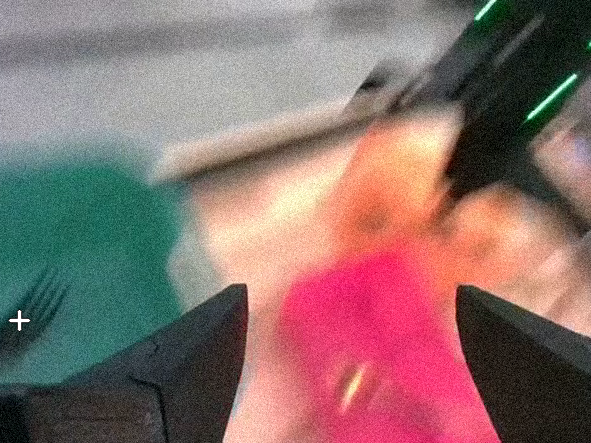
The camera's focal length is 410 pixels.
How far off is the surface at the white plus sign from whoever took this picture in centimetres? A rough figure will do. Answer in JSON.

{"value_cm": 28}

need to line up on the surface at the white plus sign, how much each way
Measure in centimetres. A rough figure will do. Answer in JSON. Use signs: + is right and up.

{"right_cm": -22, "up_cm": -10}

